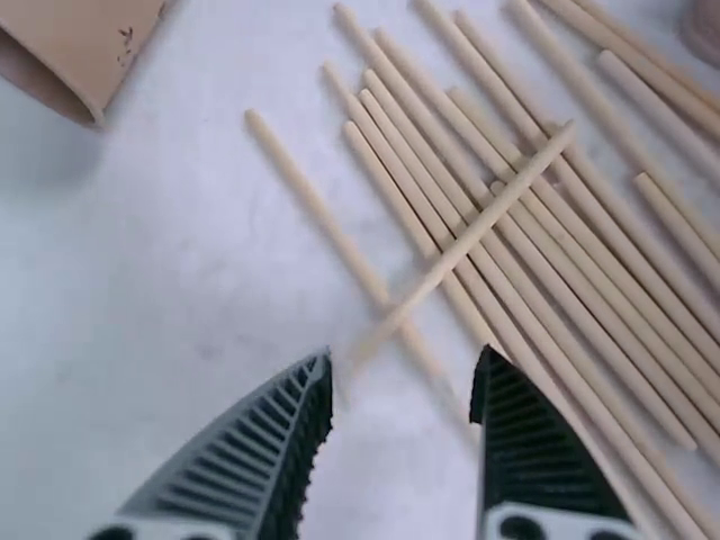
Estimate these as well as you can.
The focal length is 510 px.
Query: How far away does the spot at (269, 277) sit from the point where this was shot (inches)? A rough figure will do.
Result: 7 inches from the camera.
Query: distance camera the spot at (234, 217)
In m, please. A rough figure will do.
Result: Estimated at 0.18 meters.
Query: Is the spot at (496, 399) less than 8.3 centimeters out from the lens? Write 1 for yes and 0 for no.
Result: 0
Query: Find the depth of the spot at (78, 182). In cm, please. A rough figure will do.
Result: Depth: 19 centimeters.
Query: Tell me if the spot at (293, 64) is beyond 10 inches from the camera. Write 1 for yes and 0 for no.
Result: 0
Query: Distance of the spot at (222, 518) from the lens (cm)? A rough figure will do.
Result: Somewhere near 8 centimeters.
